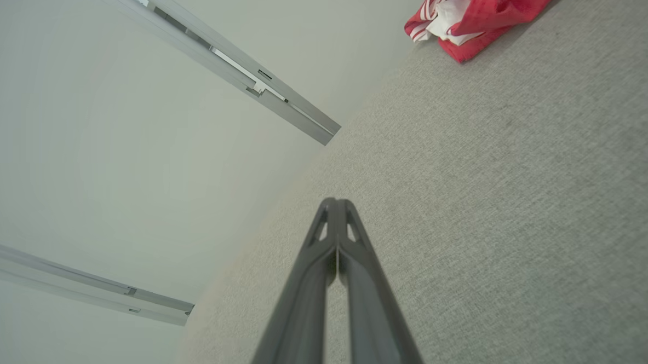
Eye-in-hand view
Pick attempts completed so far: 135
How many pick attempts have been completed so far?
So far, 135 pick attempts have been completed.
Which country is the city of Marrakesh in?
Morocco
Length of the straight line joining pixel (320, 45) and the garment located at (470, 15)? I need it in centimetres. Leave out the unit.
48.8
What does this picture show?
It shows a gripper over a grey speckled surface, with a red and white piece of fabric at the upper edge and a pale panel with metal strips to the left.
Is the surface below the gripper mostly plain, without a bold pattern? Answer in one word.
Yes
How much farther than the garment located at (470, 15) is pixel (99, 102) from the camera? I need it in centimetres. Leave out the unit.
46.0
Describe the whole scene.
A grey gripper points out over a speckled grey surface, seen at a tilt. A crumpled red and white piece of fabric lies near the top right. On the left is a pale wall or panel with metal strips running across it.
